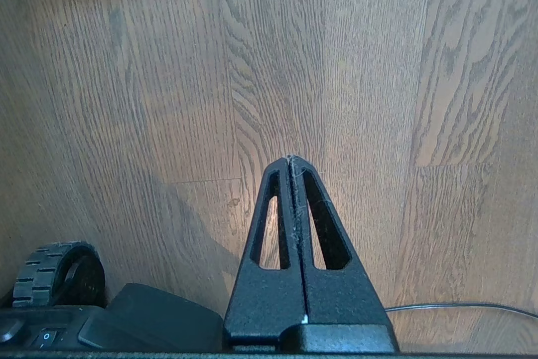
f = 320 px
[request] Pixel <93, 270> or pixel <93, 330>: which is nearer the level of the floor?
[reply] Pixel <93, 270> is lower.
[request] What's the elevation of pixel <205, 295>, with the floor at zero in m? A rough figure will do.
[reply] It's 0.00 m up.
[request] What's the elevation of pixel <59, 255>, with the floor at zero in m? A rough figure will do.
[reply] Its height is 0.08 m.
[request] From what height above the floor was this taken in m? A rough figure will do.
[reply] The camera is at 0.44 m.
